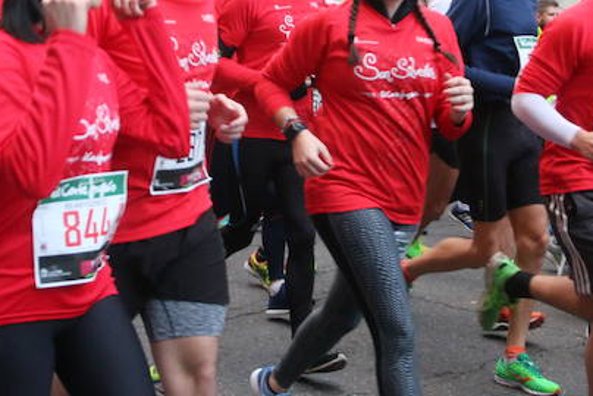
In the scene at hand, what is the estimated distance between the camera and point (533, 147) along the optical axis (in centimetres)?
524

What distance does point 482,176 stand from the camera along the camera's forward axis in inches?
206

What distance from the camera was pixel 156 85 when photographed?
3.03m

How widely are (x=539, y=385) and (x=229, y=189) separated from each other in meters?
1.85

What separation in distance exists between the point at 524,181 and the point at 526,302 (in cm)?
56

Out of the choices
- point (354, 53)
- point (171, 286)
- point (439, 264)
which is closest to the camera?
point (171, 286)

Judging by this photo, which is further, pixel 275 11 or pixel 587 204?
pixel 275 11

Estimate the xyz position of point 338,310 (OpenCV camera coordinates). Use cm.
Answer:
(15, 40, 404)

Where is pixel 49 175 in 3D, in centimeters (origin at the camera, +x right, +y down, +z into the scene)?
(-52, -5, 240)

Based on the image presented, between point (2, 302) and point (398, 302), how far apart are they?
4.97ft

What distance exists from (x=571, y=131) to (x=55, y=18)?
82.9 inches

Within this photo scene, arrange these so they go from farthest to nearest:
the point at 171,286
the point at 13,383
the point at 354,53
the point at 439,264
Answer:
1. the point at 439,264
2. the point at 354,53
3. the point at 171,286
4. the point at 13,383

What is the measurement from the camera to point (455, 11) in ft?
17.9

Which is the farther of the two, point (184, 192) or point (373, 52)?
point (373, 52)

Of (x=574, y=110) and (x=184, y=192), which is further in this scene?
(x=574, y=110)

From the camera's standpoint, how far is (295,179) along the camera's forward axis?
17.5 feet

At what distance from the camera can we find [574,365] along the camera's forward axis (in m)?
5.50

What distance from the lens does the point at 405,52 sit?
12.7 ft

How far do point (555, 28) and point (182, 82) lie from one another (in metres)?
1.59

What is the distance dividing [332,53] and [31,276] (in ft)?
5.43

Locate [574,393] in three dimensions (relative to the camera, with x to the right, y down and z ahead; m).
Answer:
(1.23, 0.86, 5.04)

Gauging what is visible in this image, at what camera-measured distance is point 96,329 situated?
2.61 m

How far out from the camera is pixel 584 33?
13.3 feet
